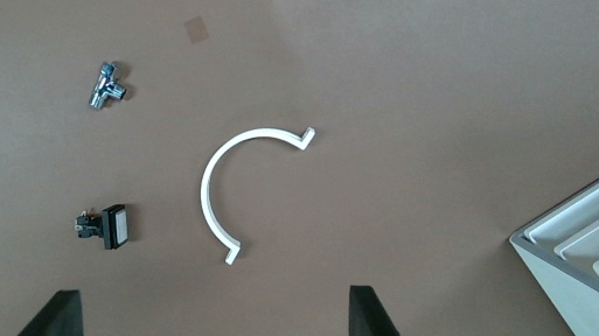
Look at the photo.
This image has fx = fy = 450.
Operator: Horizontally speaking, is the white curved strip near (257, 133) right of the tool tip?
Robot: Yep.
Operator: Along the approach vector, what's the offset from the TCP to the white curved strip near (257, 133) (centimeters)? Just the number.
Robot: 41
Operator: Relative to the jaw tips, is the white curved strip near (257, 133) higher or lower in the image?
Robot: Higher.
